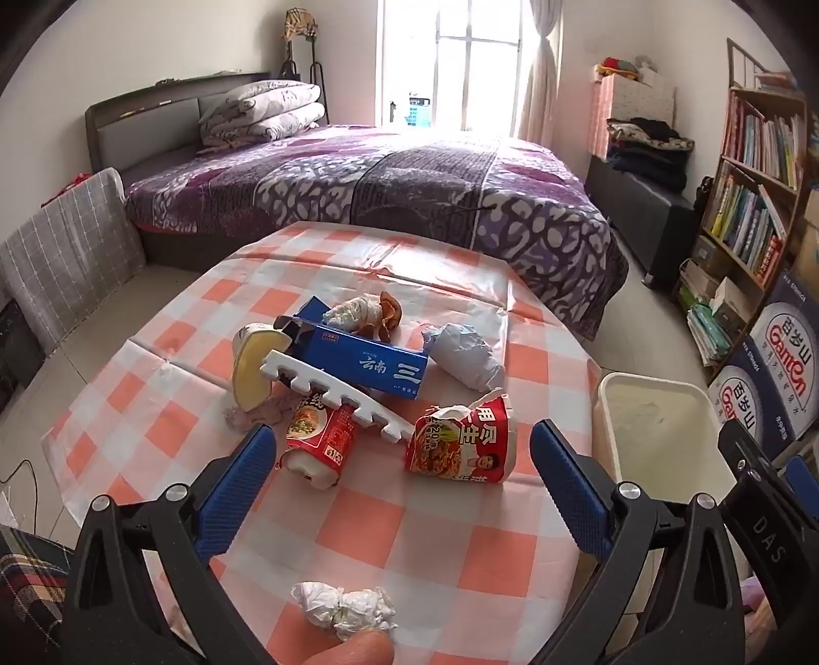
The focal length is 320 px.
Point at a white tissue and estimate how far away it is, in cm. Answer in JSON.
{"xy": [456, 347], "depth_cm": 29.5}
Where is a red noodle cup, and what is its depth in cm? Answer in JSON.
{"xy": [470, 442], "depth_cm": 22.5}
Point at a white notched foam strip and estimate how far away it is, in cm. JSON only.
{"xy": [308, 379], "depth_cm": 24.0}
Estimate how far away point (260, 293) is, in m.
0.426
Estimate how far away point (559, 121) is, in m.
1.732
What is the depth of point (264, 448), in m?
0.096
